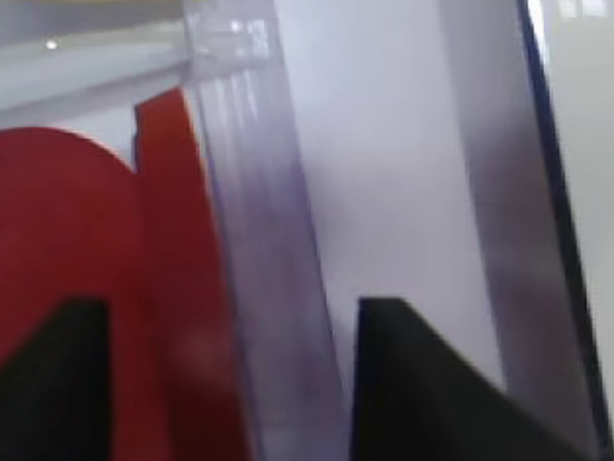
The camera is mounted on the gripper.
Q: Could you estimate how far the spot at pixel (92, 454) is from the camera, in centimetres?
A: 10.8 centimetres.
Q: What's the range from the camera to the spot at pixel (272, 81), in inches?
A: Roughly 7.3 inches.
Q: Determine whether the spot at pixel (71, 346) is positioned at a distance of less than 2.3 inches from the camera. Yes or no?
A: No.
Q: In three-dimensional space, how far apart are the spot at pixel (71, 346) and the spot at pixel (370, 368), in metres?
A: Estimated: 0.033 metres.
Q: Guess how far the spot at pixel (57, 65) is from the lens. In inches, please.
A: 8.3 inches or so.
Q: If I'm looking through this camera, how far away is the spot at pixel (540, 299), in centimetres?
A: Its depth is about 17.0 centimetres.
